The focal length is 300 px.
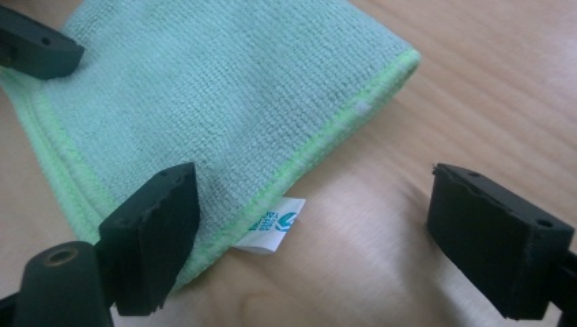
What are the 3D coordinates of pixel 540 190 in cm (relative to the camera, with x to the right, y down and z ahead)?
(9.0, 1.0, 10.5)

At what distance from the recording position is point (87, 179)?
9.7 centimetres

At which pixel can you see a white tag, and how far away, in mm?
(272, 228), 91 mm

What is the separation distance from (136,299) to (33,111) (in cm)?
9.1

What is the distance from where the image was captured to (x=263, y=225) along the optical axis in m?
0.090

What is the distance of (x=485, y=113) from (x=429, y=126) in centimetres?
2.4

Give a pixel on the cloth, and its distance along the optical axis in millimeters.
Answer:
(204, 87), 100 millimeters

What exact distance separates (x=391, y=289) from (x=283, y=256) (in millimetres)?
36

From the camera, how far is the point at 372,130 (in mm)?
117

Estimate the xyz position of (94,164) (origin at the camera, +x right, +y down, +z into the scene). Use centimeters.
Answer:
(-6.4, 0.0, 9.8)

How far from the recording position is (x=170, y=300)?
9.5cm

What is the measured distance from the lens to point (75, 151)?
0.100m

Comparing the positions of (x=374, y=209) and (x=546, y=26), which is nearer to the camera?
(x=374, y=209)

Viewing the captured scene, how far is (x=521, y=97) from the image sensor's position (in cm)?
12.0

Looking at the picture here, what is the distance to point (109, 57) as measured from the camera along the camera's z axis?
109mm

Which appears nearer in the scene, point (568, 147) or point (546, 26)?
point (568, 147)

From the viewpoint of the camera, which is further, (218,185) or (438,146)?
(438,146)

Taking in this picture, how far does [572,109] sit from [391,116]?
0.071 m

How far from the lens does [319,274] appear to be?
97 mm
